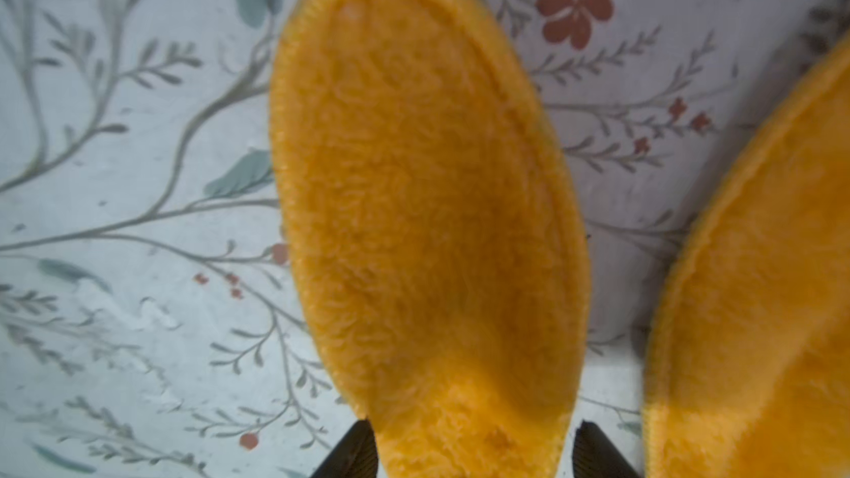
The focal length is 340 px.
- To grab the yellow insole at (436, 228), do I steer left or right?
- Left
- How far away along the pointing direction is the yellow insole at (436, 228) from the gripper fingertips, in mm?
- Approximately 17 mm
